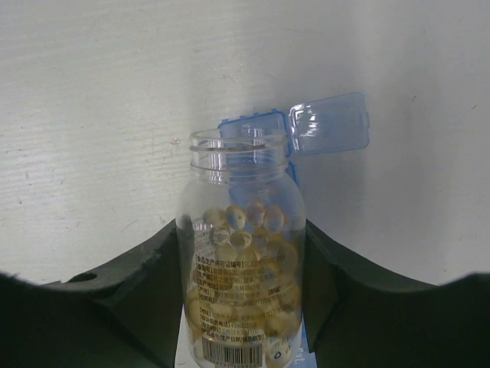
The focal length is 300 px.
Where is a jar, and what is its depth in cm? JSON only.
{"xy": [240, 218], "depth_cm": 10.1}
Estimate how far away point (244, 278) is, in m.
0.102
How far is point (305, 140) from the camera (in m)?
0.163
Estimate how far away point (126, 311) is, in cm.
7.0
